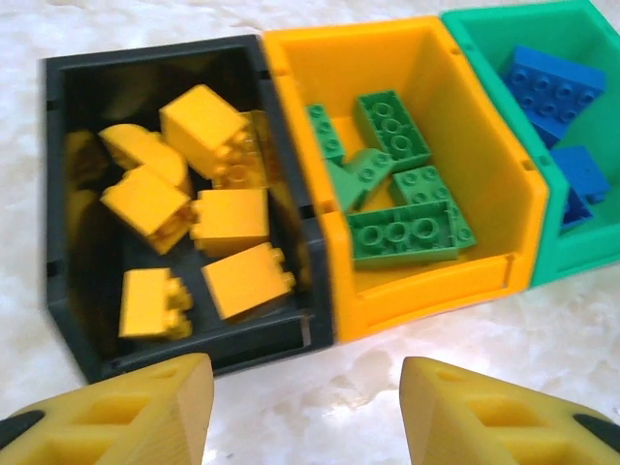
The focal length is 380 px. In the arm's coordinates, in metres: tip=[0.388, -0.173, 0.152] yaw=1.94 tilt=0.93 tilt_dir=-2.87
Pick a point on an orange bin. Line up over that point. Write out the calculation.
Orange bin: at (426, 291)
Spot straight below the gripper: (274, 403)
Gap right in the image ≈ 0.076 m
Gap up in the image ≈ 0.054 m
Image right, in the arm's axes = (cos(yaw), sin(yaw)) = (cos(1.94), sin(1.94)) = (-0.361, 0.933)
Image up, in the arm's axes = (-sin(yaw), cos(yaw)) = (-0.933, -0.361)
Move = gap right × image right + gap up × image up = 0.076 × (-0.361, 0.933) + 0.054 × (-0.933, -0.361) = (-0.078, 0.051) m
New position = tip + move = (0.388, -0.173) + (-0.078, 0.051) = (0.310, -0.122) m
Length of the move = √((-0.078)² + 0.051²) = 0.093 m
Already lined up (within 0.02 m)? 0.093 ≥ 0.02, so no
